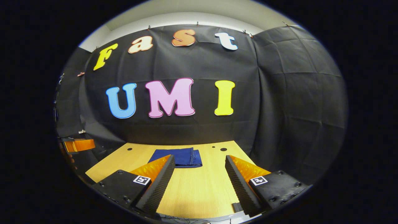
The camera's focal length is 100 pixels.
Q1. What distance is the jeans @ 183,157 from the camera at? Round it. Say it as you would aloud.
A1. twenty-six inches

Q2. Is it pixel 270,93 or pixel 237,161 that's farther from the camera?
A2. pixel 270,93

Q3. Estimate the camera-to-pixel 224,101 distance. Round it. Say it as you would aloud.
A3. thirty inches

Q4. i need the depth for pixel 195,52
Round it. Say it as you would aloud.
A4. twenty-six inches

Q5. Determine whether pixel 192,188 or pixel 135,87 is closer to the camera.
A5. pixel 192,188

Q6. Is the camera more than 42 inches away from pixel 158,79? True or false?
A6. false

